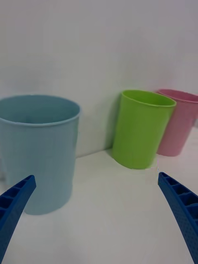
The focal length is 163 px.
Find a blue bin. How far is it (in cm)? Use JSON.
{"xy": [39, 150], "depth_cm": 27.3}
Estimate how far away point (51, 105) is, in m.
0.384
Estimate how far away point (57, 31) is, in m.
0.348
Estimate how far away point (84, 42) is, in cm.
38.9
